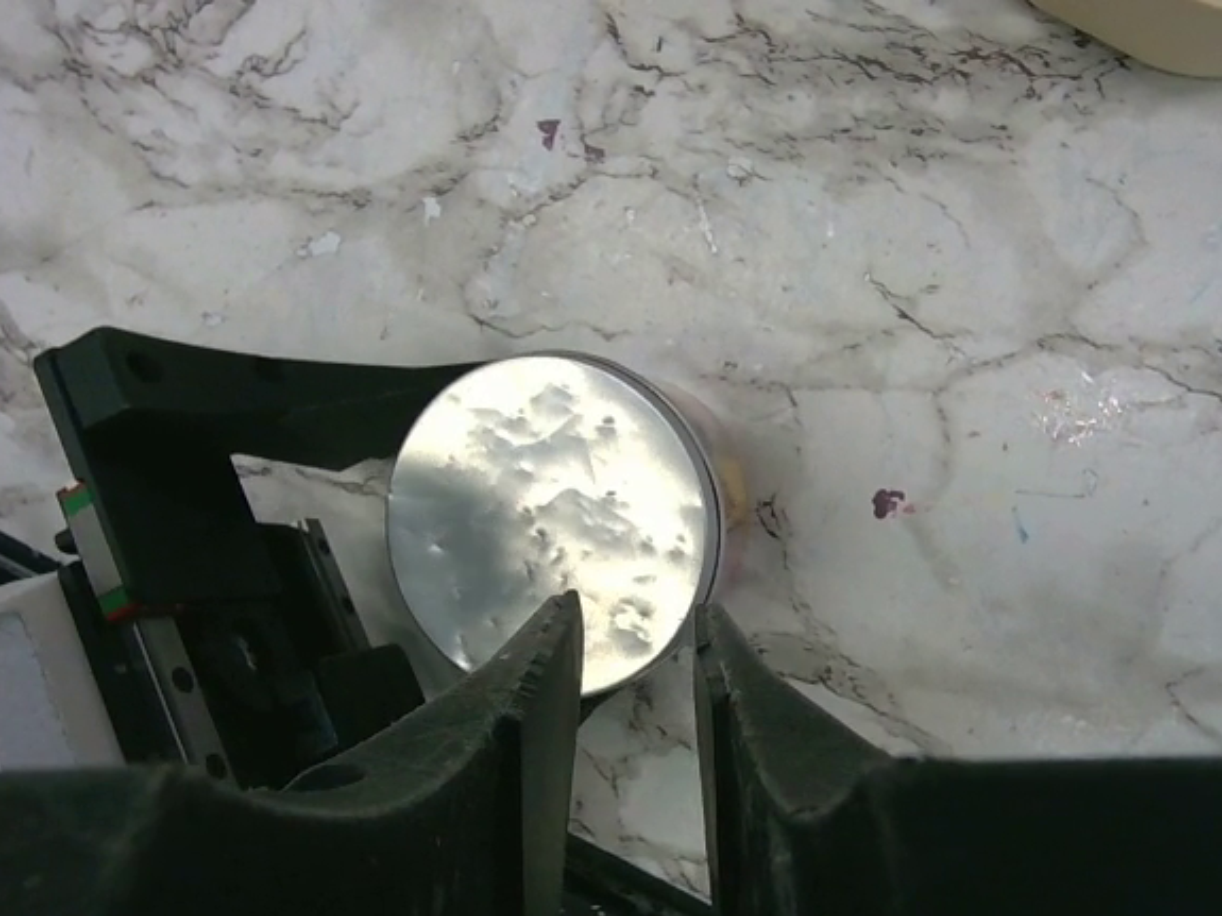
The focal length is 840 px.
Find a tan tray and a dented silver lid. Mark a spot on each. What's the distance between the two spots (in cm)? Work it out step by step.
Tan tray: at (1182, 37), depth: about 18.4 cm
Dented silver lid: at (549, 477), depth: about 19.4 cm
Gap across the image: about 17.3 cm
Depth gap = 19.4 - 18.4 = 1.0 cm
Straight-line distance = sqrt(gap across the image^2 + depth gap^2) = sqrt(17.3^2 + 1.0^2) = 17.3 cm
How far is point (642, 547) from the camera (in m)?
0.190
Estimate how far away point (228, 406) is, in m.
0.195
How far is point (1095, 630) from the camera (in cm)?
22.7
